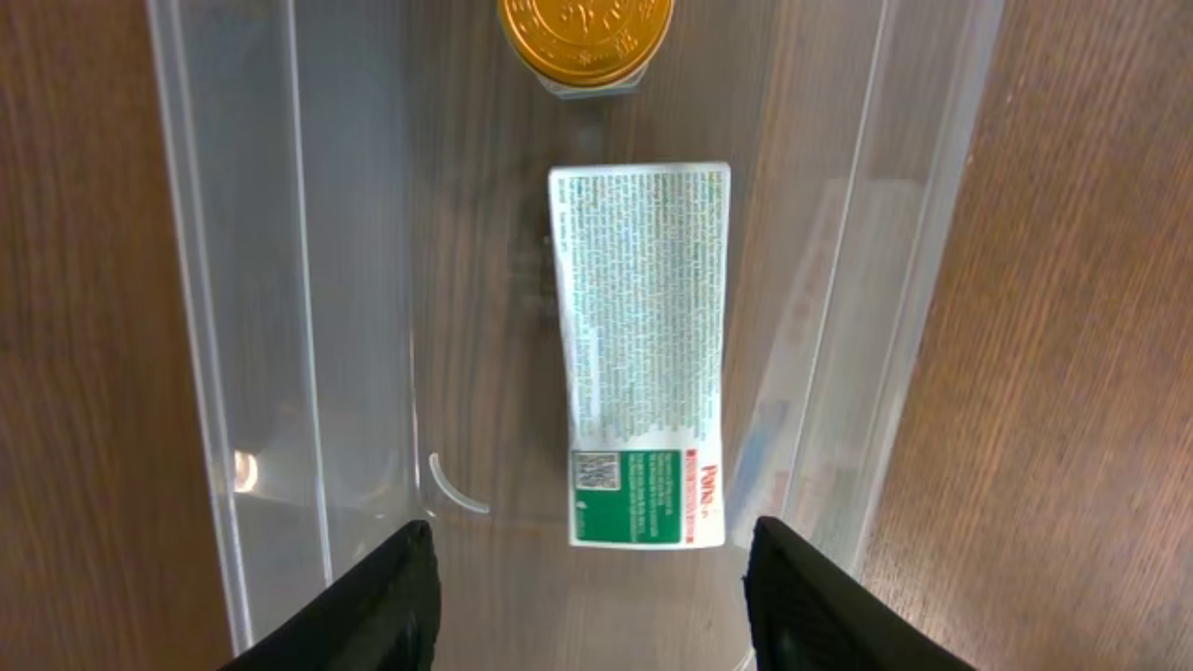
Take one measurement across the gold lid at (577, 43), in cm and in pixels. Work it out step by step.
Physical size ~ 3.3 cm
Endpoints: (513, 43), (660, 43)
Size in the image = 660 - 513 = 147 px
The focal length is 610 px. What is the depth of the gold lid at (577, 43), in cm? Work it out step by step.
Depth = focal length * physical size / size in the image = 610 * 3.3 / 147 = 13.7 cm
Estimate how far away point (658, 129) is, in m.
0.19
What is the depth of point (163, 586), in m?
0.26
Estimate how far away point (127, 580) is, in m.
0.26
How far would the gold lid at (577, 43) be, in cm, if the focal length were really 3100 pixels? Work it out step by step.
Depth = focal length * physical size / size in the image = 3100 * 3.3 / 147 = 69.6 cm
